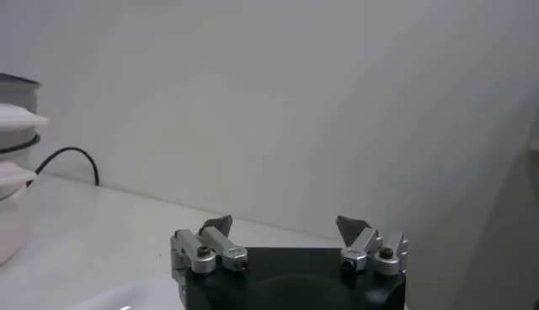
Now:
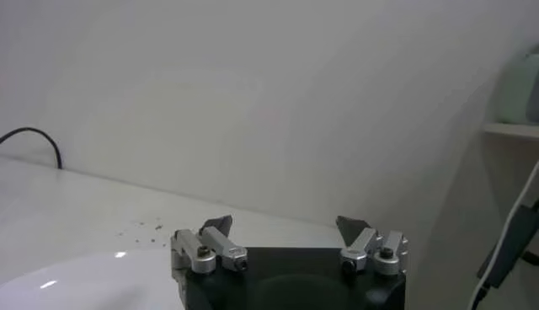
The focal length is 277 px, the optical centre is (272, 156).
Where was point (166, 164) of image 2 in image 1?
[198, 182]
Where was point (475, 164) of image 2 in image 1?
[520, 183]
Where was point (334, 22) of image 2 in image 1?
[368, 40]
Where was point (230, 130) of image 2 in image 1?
[262, 148]
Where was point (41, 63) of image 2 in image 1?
[83, 85]
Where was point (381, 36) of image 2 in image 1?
[417, 53]
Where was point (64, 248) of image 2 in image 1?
[109, 269]
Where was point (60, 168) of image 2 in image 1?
[97, 184]
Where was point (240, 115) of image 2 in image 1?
[272, 134]
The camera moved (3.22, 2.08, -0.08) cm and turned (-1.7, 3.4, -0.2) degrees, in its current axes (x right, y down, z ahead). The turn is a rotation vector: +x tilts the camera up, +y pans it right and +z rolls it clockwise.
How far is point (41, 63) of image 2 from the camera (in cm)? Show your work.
Match in image 1: (83, 85)
Lens distortion: small
With the camera's turn undone = (83, 85) rotated by (1.7, -3.4, 0.2) degrees = (56, 72)
Parallax in x = 56 − 41 = 15 px
Pixels from centre = 56 − 272 = -216 px
Depth = (focal length × move right − pixels from centre × move ahead) ÷ parallax = (277 × 3.22 − (-216) × (-0.08)) ÷ 15 = (891.94 − 17.28) ÷ 15 = 874.66 ÷ 15 = 58.3 cm
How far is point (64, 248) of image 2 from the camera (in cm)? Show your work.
Match in image 1: (109, 269)
Lens distortion: small
With the camera's turn undone = (109, 269) rotated by (1.7, -3.4, 0.2) degrees = (88, 263)
Parallax in x = 88 − 64 = 24 px
Pixels from centre = 88 − 272 = -184 px
Depth = (focal length × move right − pixels from centre × move ahead) ÷ parallax = (277 × 3.22 − (-184) × (-0.08)) ÷ 24 = (891.94 − 14.72) ÷ 24 = 877.22 ÷ 24 = 36.6 cm
